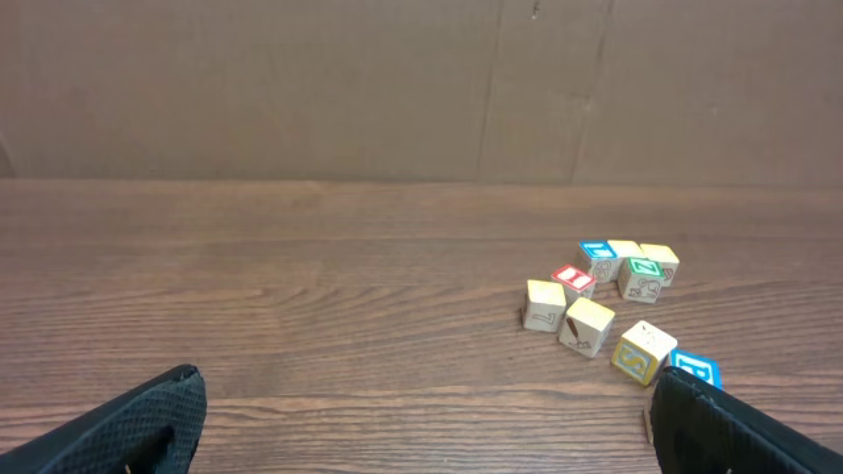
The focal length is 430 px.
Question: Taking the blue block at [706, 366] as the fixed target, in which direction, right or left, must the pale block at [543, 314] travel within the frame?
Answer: Right.

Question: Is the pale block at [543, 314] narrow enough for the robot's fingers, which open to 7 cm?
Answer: Yes.

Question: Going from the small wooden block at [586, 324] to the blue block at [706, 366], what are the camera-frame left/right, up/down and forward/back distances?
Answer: 7.2 cm right, 2.3 cm down and 3.2 cm back.

